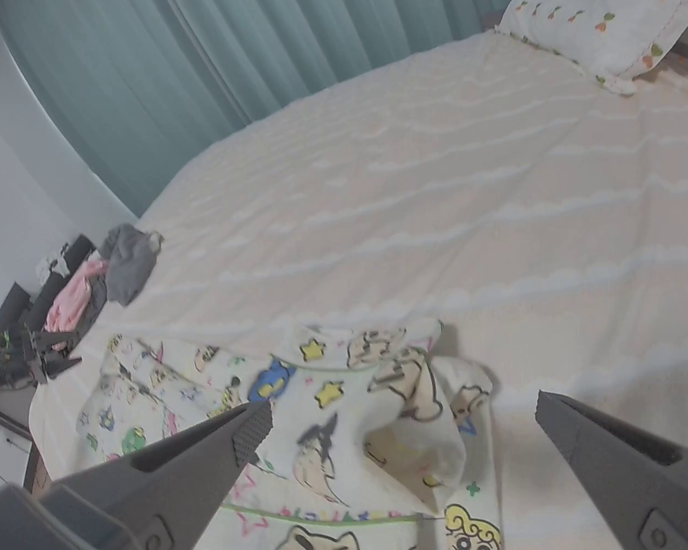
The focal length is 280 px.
**What's the depth to pixel (195, 45)? Tell me briefly.**
I'd estimate 46.5 inches.

**Figure out whether pixel (414, 91) or pixel (530, 73) is nearer the camera. Tell me briefly.**
Pixel (530, 73) is closest.

**Q: distance between pixel (496, 513) and pixel (195, 45)? Tell me briefly.**
Around 75.9 inches.

**How far into the scene is pixel (551, 159), counting from the camera? Tell me briefly.**
Its depth is about 9.1 inches.

**Is pixel (496, 513) in front of pixel (520, 349), as seen from the camera? Write 1 for yes and 0 for no.**
1

**What distance separates pixel (441, 521) from the camera? Tell me briefly.**
About 5.0 inches.

